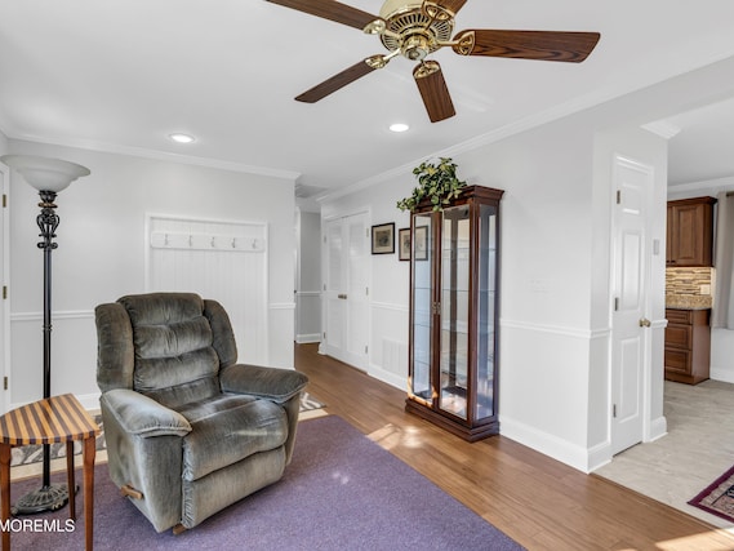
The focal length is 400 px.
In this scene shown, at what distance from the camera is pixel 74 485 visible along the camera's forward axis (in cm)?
205

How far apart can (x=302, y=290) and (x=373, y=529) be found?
16.7ft

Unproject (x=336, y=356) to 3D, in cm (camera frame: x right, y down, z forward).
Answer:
(-44, 115, 565)

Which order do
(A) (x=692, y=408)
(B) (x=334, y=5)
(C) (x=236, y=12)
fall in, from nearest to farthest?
1. (B) (x=334, y=5)
2. (C) (x=236, y=12)
3. (A) (x=692, y=408)

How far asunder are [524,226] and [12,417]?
3.18 metres

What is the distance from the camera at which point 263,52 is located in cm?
204

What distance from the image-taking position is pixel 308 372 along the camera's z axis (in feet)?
16.2

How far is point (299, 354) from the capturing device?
5956mm

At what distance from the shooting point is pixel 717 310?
4810 mm

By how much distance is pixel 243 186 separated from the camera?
13.9 feet

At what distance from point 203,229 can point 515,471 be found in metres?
3.41

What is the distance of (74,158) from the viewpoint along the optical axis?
3401 millimetres

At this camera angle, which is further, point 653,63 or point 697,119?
point 697,119

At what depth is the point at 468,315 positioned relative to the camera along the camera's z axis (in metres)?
3.09

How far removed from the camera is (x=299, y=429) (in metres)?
3.17

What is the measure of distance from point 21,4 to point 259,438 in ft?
7.36

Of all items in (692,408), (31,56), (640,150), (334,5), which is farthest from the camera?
(692,408)

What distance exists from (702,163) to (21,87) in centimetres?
580

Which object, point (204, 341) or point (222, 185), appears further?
point (222, 185)

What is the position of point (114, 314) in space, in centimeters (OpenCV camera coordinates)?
(-141, 22, 221)

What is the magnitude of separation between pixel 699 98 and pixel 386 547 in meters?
2.73

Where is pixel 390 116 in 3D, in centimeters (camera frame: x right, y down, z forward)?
(16, -113, 287)

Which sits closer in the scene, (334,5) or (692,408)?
(334,5)
